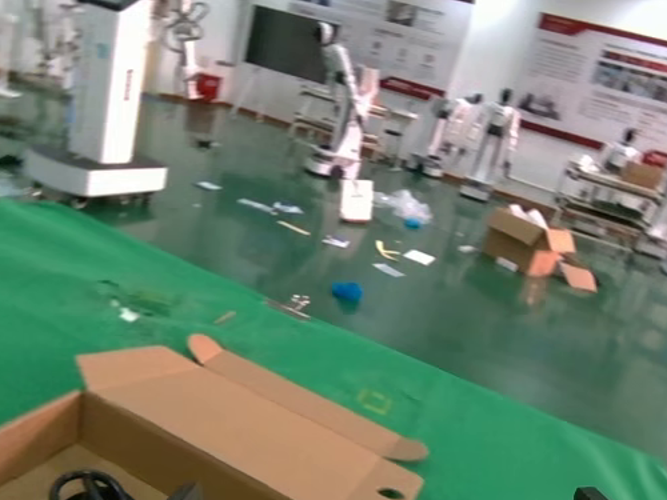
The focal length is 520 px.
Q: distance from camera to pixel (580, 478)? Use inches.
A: 23.0 in.
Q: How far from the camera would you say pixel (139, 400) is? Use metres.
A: 0.456 m.
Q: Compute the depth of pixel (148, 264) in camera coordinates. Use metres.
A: 0.836 m.
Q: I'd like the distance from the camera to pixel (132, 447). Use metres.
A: 0.430 m.
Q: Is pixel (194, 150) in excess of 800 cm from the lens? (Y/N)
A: N.
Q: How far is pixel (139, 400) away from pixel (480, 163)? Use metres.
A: 6.546 m.
